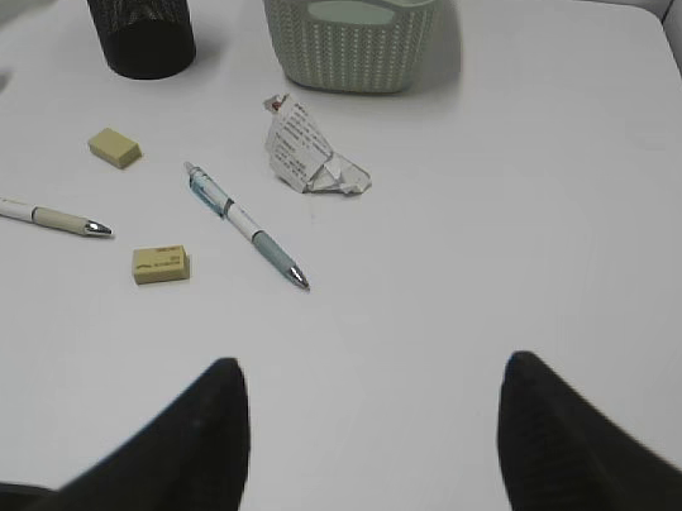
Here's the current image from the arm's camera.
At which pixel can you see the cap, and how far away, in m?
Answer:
I can't tell, because I don't see any cap.
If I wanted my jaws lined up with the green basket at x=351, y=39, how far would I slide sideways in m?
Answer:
0.013 m to the left.
